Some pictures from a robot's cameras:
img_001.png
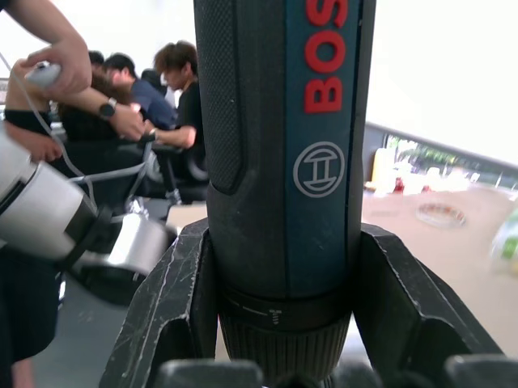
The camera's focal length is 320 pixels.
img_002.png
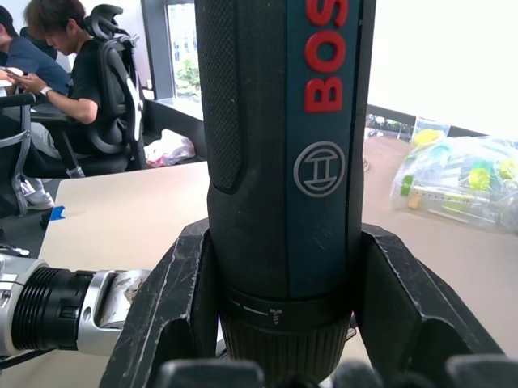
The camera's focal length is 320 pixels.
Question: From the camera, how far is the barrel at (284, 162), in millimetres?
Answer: 62 millimetres

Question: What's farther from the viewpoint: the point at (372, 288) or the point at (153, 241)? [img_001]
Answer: the point at (153, 241)

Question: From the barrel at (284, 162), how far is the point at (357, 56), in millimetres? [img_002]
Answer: 24 millimetres

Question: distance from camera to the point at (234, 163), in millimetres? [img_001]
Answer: 63 millimetres

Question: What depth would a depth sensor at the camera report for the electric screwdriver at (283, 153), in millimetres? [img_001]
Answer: 59 millimetres

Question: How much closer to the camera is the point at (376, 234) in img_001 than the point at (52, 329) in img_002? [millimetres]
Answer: 128 millimetres

